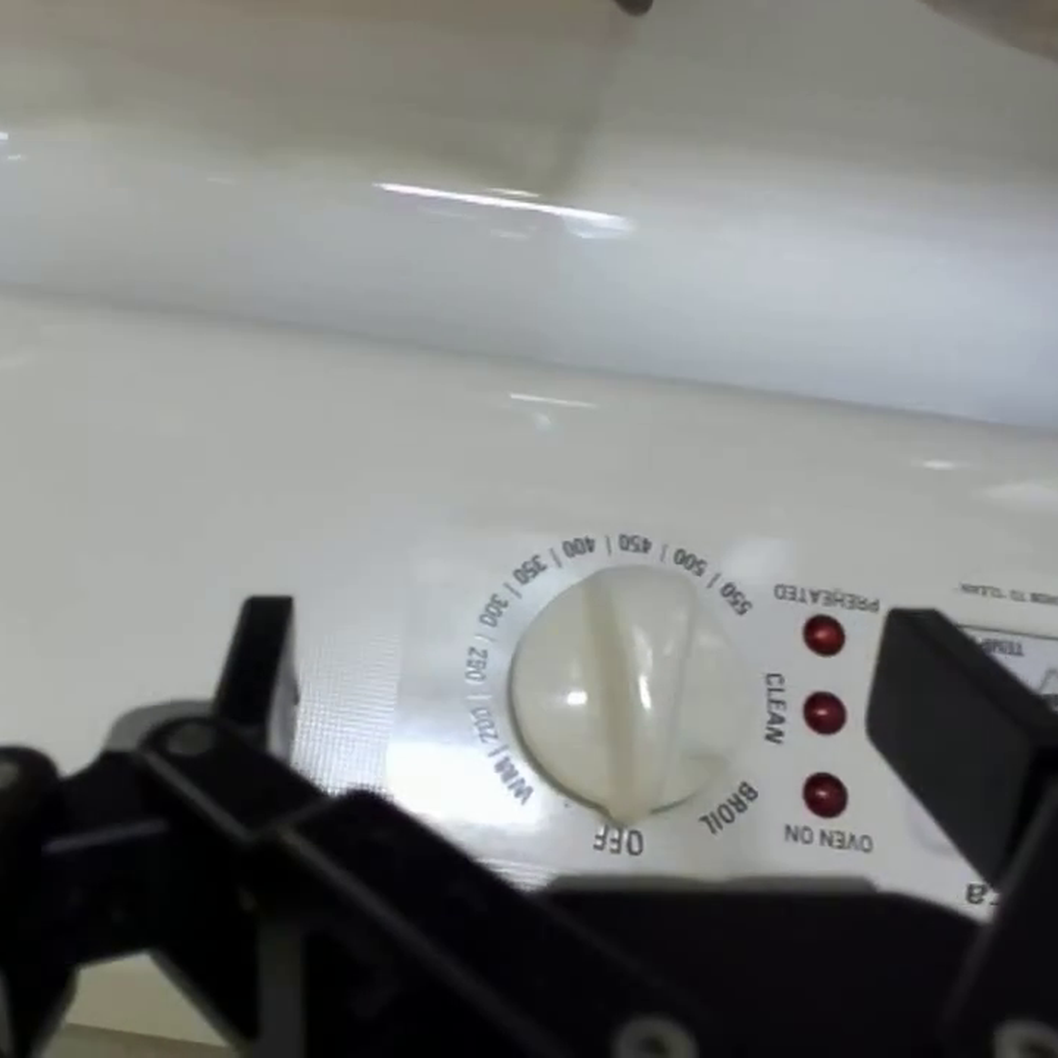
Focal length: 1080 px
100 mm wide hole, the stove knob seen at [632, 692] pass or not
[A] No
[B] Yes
[B] Yes
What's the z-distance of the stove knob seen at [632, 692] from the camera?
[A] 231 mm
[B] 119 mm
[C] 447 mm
[A] 231 mm
